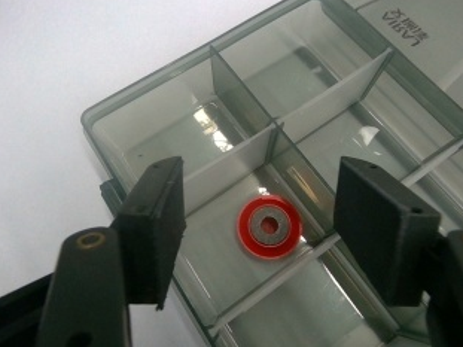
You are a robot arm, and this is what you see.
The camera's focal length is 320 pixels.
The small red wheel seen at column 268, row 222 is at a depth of 15 cm.
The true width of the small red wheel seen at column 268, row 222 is 3 cm.
